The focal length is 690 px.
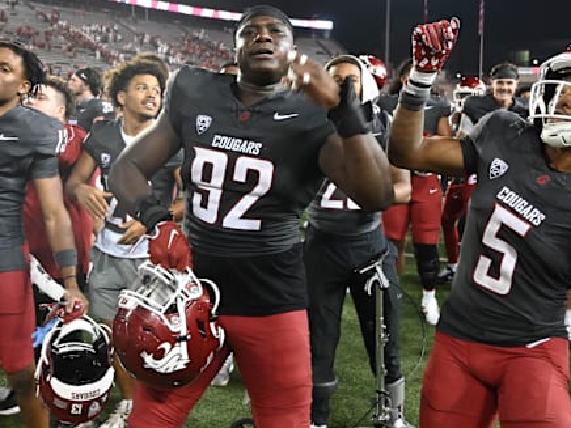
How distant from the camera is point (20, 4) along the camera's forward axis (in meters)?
38.3

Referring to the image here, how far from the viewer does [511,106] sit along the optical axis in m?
6.75

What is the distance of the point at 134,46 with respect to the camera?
1578 inches

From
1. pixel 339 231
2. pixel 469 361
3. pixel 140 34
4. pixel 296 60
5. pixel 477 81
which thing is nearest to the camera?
pixel 296 60

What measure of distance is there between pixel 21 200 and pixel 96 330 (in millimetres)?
881

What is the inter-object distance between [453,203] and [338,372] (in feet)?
10.2

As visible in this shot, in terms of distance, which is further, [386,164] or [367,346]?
[367,346]

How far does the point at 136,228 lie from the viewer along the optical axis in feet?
9.83

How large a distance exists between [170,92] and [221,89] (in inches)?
8.6

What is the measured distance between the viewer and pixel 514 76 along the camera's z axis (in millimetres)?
6747

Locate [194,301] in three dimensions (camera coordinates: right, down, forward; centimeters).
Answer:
(-30, 29, 231)

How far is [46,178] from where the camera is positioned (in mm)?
3449

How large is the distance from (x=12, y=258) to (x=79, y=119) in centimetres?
415

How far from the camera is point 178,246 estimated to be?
2.24 m

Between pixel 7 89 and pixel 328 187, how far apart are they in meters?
1.68

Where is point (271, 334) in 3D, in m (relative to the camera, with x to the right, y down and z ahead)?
(-0.05, 0.45, 2.57)

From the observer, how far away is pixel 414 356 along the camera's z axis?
5.39 metres

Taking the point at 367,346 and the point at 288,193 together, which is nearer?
the point at 288,193

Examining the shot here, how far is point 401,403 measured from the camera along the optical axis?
3864 mm

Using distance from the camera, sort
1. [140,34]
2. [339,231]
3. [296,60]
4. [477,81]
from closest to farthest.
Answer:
1. [296,60]
2. [339,231]
3. [477,81]
4. [140,34]

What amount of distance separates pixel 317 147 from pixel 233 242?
469 mm

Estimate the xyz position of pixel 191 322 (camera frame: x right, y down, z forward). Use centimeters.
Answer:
(-31, 36, 228)

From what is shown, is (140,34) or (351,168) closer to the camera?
(351,168)
